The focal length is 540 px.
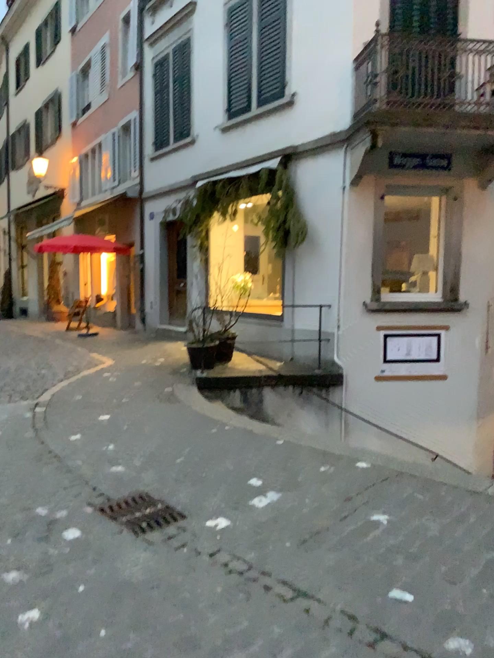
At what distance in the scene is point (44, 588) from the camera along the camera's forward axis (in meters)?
2.44

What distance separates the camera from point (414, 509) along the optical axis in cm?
322

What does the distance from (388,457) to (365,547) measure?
53.3 inches

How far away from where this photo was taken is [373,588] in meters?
2.46

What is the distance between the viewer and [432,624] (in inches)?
87.3

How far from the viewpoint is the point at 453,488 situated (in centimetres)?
350

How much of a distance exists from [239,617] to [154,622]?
0.35m

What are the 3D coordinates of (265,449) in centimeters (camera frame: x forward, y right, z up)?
(427, 15, -100)

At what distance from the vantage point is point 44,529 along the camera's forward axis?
3.02m

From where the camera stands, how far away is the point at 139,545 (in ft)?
9.48

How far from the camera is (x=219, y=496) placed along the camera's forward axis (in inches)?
138

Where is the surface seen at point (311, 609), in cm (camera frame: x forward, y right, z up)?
(233, 28, -123)

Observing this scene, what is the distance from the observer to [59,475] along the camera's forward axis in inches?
150

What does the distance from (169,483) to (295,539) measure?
3.67 ft

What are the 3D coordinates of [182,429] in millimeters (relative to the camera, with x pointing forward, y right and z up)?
(4746, -551, -937)
